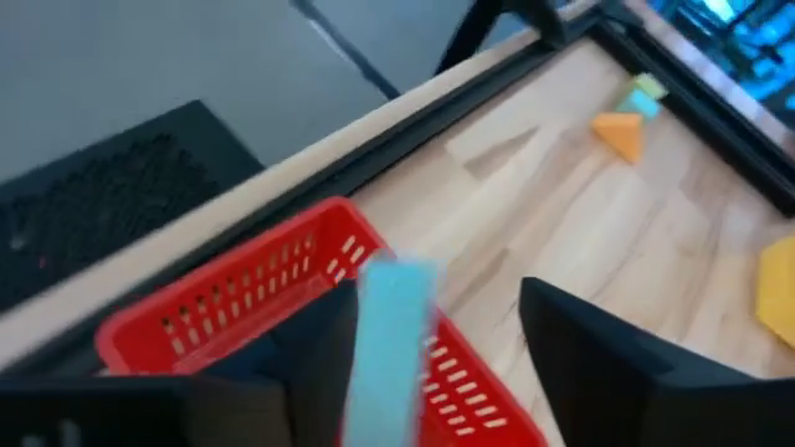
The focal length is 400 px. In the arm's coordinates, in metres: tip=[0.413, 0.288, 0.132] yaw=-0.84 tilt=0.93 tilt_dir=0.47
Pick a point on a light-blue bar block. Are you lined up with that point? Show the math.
Light-blue bar block: pixel (391, 342)
Spot straight below the gripper: (375, 351)
Offset right in the image ≈ 0.006 m
Offset up in the image ≈ 0.004 m
Image right, in the arm's axes = (cos(yaw), sin(yaw)) = (cos(-0.84), sin(-0.84)) = (0.667, -0.745)
Image up, in the arm's axes = (-sin(yaw), cos(yaw)) = (0.745, 0.667)
Move = offset right × image right + offset up × image up = 0.006 × (0.667, -0.745) + 0.004 × (0.745, 0.667) = (0.007, -0.002) m
New position = tip + move = (0.413, 0.288) + (0.007, -0.002) = (0.420, 0.286) m
Length of the move = √(0.007² + (-0.002)²) = 0.007 m
Lined up (within 0.02 m)? 0.007 < 0.02, so yes
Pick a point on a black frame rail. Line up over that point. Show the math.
Black frame rail: pixel (411, 122)
Spot straight below the gripper: (375, 351)
Offset right in the image ≈ 0.029 m
Offset up in the image ≈ 0.169 m
Image right, in the arm's axes = (cos(yaw), sin(yaw)) = (cos(-0.84), sin(-0.84)) = (0.667, -0.745)
Image up, in the arm's axes = (-sin(yaw), cos(yaw)) = (0.745, 0.667)
Move = offset right × image right + offset up × image up = 0.029 × (0.667, -0.745) + 0.169 × (0.745, 0.667) = (0.145, 0.091) m
New position = tip + move = (0.413, 0.288) + (0.145, 0.091) = (0.558, 0.379) m
Length of the move = √(0.145² + 0.091²) = 0.171 m
Lined up before the move (within 0.02 m)? 0.171 ≥ 0.02, so no
